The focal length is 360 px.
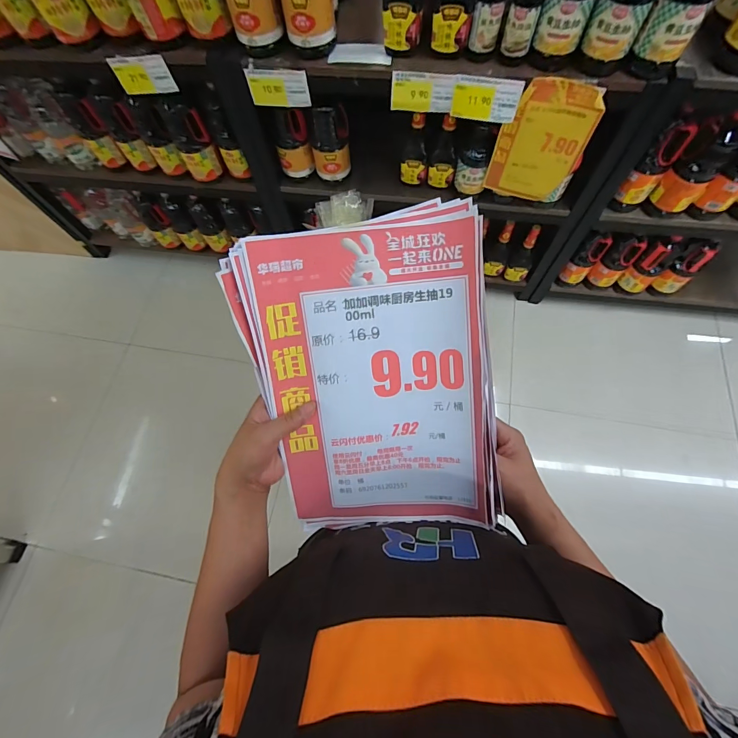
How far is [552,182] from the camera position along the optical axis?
1.02 metres

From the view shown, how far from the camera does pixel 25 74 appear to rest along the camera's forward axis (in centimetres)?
104.5

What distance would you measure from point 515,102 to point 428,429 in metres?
0.88

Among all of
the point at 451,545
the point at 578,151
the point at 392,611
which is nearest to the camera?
the point at 392,611

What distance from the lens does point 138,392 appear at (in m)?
1.52

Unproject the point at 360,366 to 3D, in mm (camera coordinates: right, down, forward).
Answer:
(-8, -2, 347)

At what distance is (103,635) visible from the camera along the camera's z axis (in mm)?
1482

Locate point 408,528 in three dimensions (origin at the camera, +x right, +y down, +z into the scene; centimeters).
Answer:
(3.7, 15.2, 34.7)

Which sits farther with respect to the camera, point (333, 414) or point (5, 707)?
point (5, 707)

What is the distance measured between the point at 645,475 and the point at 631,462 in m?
0.08

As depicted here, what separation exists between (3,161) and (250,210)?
0.84 metres

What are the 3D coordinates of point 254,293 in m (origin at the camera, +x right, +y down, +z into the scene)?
(-0.095, -0.063, 0.305)

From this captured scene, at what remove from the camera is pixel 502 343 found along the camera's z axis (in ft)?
4.98

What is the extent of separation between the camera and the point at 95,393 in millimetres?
1471

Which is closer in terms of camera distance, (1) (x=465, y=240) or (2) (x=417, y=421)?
(1) (x=465, y=240)

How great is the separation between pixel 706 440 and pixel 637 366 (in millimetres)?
346

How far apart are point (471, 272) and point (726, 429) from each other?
5.292 feet

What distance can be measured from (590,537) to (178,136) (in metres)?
1.97

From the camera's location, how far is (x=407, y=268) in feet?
1.08

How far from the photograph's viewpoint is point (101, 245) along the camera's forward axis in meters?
1.73

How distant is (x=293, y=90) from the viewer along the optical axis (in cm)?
90.7

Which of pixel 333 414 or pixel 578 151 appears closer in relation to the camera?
pixel 333 414

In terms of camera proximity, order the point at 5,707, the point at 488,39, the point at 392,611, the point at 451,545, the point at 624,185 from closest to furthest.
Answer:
the point at 392,611 < the point at 451,545 < the point at 488,39 < the point at 624,185 < the point at 5,707
